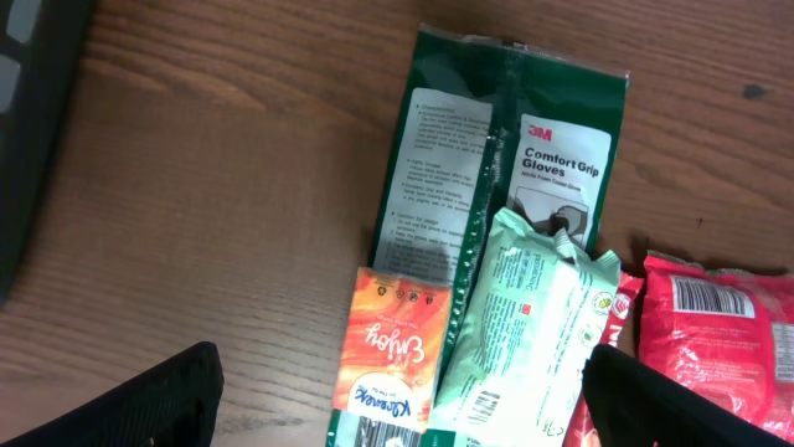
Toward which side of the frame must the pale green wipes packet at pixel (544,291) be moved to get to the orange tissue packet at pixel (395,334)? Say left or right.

Left

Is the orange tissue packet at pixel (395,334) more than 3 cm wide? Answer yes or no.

Yes

